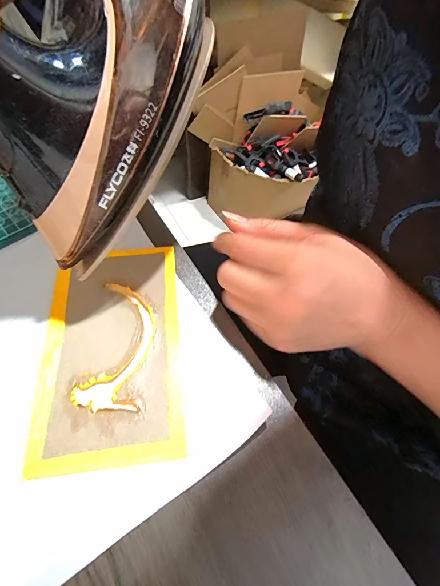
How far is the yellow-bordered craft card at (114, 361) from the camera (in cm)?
21.8
